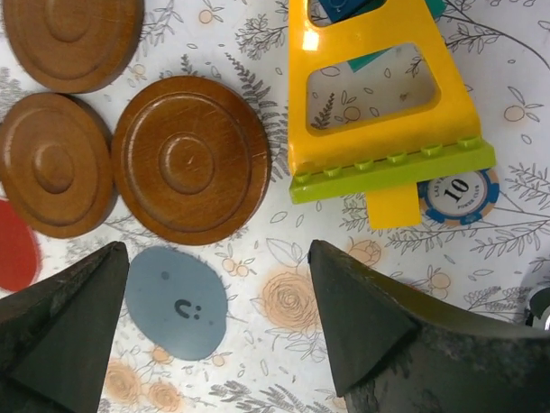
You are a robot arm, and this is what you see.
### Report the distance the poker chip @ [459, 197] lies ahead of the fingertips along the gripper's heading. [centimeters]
5.5 cm

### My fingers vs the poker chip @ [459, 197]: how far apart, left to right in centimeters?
right: 13.0 cm

